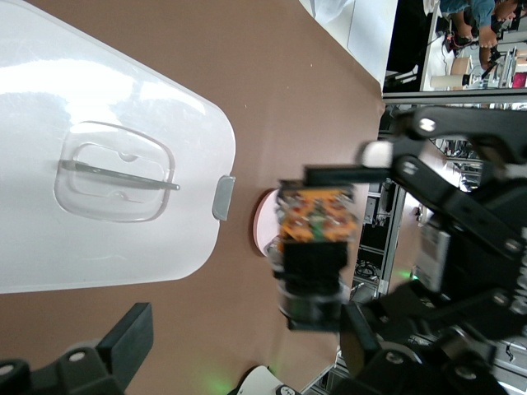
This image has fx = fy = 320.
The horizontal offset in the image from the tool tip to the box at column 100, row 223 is 15.9 cm left.
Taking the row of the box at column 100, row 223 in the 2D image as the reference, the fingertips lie below it.
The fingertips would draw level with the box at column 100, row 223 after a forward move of 16.1 cm.
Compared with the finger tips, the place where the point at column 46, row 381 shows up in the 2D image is lower.
